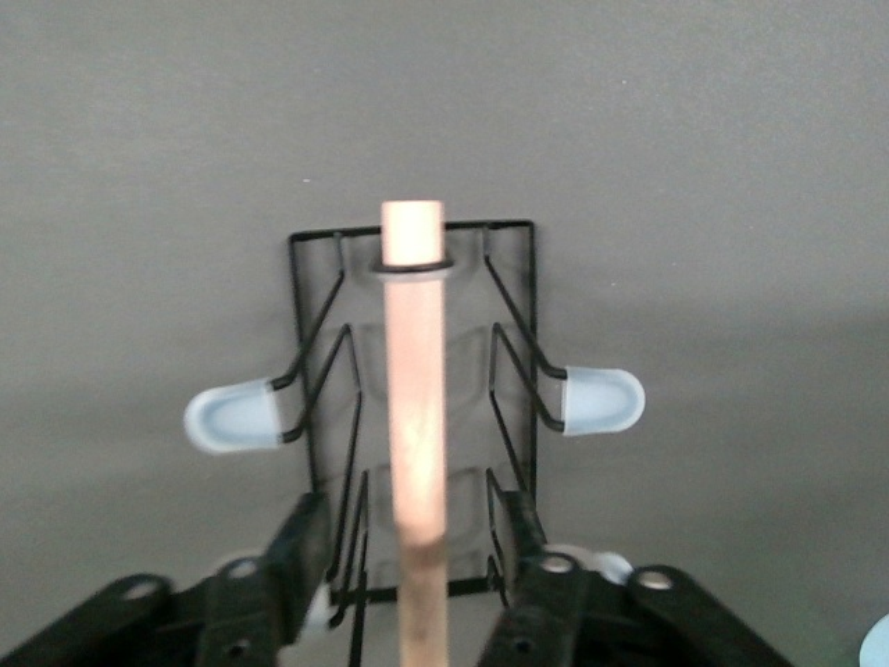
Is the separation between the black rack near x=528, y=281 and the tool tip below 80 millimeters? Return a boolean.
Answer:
False
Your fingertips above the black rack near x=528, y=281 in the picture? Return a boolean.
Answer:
False
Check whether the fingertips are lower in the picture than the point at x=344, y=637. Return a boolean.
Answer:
False
